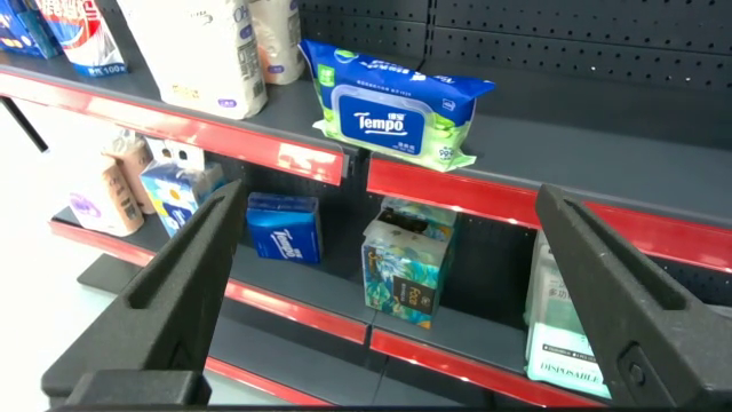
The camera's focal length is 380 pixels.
Q: Kindly provide the distance between point 162,120 and point 336,156.
1: 3.3 inches
2: 9.8 inches
3: 5.7 inches
A: 2
Q: Which is nearer to the camera, would you say: point 336,156 or point 135,140?
1: point 135,140
2: point 336,156
A: 2
Q: Which of point 49,98 or point 160,165 is the shorter distance from the camera?
1: point 160,165
2: point 49,98
A: 2
